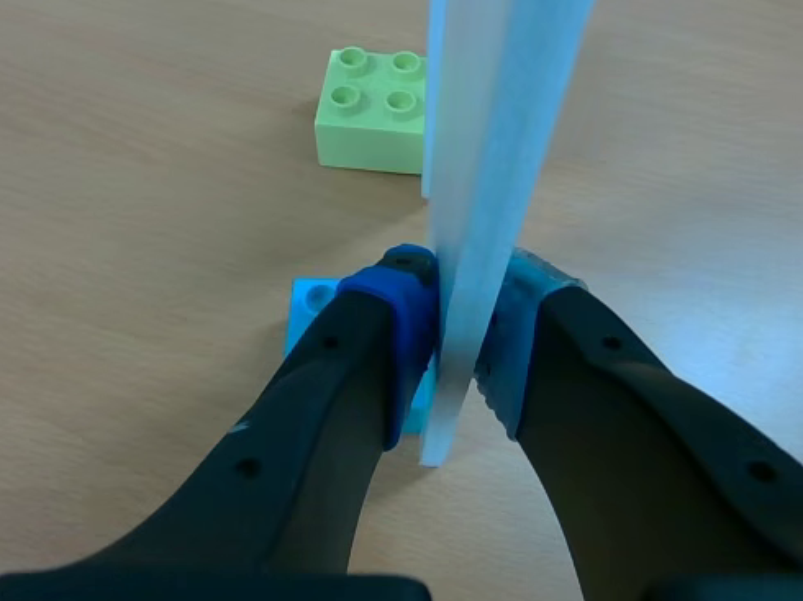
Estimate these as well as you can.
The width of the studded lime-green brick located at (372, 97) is 3 cm.
